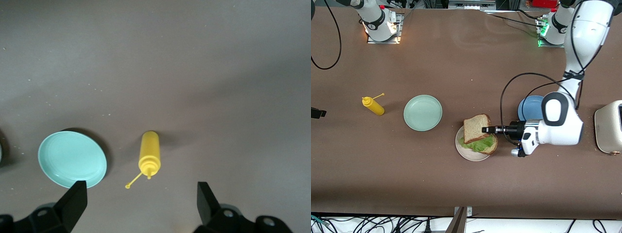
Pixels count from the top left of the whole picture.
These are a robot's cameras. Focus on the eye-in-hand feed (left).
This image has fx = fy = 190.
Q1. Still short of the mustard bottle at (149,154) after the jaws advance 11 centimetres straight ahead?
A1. yes

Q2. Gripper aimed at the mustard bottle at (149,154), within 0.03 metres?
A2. no

